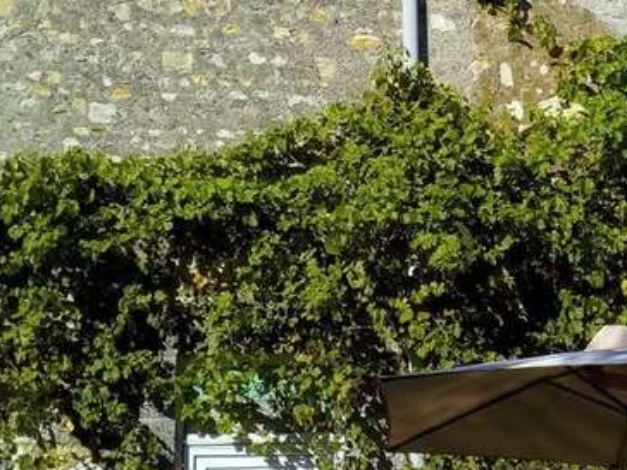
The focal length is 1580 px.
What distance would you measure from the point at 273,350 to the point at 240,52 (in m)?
1.42

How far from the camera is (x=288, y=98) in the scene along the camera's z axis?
295 inches

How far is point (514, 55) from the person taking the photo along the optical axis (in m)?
7.70

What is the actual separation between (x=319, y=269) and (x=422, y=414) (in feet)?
6.52

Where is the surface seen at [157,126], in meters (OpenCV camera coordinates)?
(-0.71, -0.50, 7.37)

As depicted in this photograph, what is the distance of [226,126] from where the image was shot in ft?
24.3

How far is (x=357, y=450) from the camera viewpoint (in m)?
7.23

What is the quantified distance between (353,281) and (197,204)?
30.5 inches

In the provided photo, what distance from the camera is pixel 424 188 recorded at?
7106 mm

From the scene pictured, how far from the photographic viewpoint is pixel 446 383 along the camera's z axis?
4.95 metres

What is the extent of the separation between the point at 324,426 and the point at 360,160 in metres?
1.21

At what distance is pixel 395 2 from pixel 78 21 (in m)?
1.51

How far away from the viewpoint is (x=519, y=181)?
24.0ft

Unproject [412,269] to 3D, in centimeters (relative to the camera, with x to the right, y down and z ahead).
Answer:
(45, 16, 724)

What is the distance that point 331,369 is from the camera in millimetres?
7180

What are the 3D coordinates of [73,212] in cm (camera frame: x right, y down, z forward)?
(-103, -10, 698)

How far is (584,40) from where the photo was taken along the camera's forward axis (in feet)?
25.2

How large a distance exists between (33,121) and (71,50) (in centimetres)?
37
